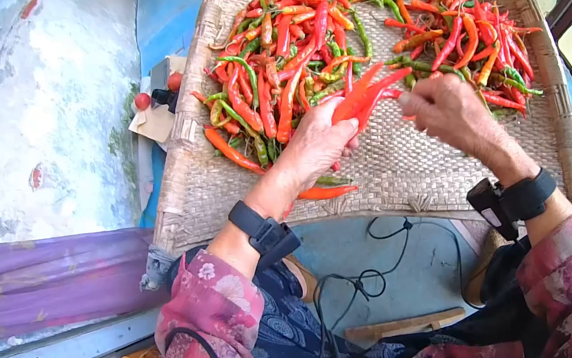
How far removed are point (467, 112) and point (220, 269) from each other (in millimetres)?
274

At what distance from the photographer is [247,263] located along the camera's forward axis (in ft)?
0.927

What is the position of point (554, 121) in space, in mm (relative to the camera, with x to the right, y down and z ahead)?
(385, -109, 280)

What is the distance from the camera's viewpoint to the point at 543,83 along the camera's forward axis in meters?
0.291

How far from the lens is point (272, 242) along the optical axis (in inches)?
11.66

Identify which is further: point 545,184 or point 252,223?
point 252,223

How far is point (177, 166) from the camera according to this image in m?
0.404

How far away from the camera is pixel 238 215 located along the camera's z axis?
28.6cm

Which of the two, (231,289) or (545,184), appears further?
(231,289)

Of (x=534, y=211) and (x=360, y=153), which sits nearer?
(x=534, y=211)

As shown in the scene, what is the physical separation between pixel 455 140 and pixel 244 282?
0.245 m

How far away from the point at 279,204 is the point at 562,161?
408mm

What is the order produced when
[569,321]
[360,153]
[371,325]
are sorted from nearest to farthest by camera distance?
[569,321], [360,153], [371,325]

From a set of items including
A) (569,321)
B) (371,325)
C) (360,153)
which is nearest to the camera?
(569,321)

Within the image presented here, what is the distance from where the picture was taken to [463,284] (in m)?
0.568

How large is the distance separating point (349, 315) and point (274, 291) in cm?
38.5

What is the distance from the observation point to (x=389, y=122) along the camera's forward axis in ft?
1.317

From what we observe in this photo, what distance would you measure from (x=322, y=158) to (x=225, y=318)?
189 mm

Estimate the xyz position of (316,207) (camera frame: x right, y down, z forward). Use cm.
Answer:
(4.1, 3.8, 38.3)

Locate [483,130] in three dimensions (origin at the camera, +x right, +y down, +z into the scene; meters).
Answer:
(0.165, -0.049, 0.202)

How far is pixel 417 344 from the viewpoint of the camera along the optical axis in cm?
31.6

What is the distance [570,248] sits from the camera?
5.73 inches

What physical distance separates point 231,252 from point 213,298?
49 millimetres
